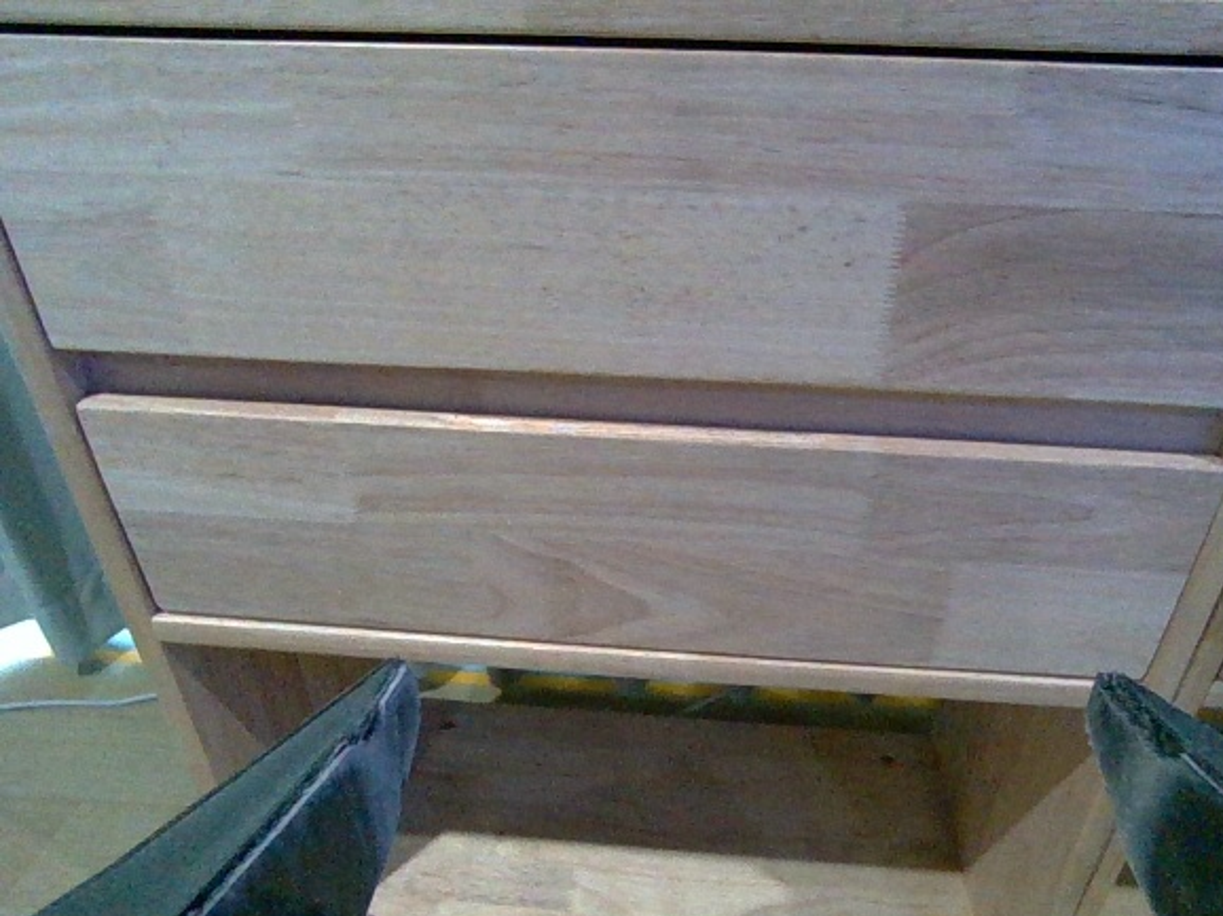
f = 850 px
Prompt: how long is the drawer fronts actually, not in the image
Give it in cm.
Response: 54.1 cm.

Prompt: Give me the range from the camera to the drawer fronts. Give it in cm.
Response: 41.9 cm.

